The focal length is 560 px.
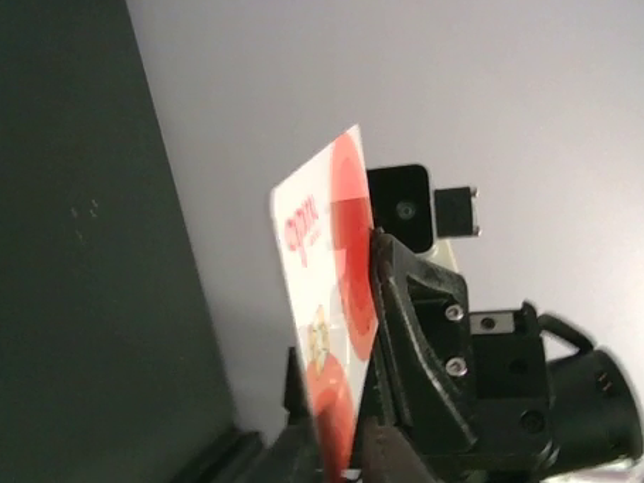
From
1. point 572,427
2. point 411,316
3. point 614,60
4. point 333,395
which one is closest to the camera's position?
point 333,395

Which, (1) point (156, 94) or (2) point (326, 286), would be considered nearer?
(2) point (326, 286)

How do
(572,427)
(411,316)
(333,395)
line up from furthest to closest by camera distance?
(572,427)
(411,316)
(333,395)

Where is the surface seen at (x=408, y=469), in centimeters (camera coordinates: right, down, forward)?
(1.1, 3.0, 7.2)

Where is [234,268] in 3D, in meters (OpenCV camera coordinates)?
(-0.126, 0.039, 0.809)

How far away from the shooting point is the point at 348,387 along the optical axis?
0.110m

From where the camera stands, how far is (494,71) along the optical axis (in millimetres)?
768

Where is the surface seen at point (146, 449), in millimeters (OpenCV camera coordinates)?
(-157, 187, 495)

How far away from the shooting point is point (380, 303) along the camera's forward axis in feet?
0.493

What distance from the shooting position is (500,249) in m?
0.753

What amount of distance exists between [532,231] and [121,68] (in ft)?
1.860

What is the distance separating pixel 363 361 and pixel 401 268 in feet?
0.130

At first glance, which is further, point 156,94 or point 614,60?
point 156,94

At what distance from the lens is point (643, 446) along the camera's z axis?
0.245 metres

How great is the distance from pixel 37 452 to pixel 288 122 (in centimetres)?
56.2

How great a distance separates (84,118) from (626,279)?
0.685 metres

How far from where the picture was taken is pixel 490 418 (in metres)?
0.190

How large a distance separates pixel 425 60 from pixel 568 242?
1.051ft

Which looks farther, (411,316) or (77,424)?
(77,424)

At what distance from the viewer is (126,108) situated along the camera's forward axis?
0.665 m

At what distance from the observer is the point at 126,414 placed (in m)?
0.481

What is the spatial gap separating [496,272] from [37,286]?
56.2 cm

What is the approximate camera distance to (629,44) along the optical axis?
0.741m
